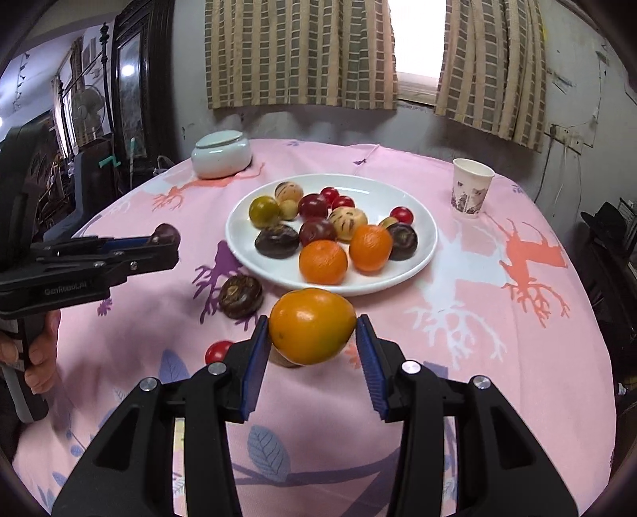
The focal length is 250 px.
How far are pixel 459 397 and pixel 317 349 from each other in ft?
0.207

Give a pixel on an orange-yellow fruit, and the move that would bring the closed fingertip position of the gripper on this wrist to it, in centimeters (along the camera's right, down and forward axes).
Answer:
[311,326], offset (-0.3, -0.8, -2.6)

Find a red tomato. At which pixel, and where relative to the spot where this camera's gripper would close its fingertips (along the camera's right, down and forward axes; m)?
(217, 350), offset (-0.075, 0.032, 0.036)

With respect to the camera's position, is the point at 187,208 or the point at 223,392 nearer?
the point at 223,392

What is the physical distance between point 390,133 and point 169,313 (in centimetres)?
102.4

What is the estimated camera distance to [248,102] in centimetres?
94.2

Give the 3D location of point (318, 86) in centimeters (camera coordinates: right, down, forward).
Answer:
(1.3, -67.7, 78.0)

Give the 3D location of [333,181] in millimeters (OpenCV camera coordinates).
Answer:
(29, -127, 382)

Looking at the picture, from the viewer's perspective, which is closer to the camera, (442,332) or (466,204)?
(442,332)

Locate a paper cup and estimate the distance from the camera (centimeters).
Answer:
[472, 193], 30.7 centimeters

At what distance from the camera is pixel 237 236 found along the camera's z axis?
0.892 feet

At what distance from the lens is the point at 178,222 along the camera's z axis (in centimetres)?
34.1

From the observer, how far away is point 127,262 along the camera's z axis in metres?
0.116

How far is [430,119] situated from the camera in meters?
0.799

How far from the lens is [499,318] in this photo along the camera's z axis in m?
0.192

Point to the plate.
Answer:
[422, 255]

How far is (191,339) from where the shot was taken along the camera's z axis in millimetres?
195

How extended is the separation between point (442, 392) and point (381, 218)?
0.932ft

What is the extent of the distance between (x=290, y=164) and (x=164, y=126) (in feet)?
4.046

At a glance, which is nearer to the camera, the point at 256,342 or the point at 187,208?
the point at 256,342

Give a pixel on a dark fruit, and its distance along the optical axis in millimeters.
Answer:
(241, 296), 207 millimeters

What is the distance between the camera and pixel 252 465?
0.118 meters
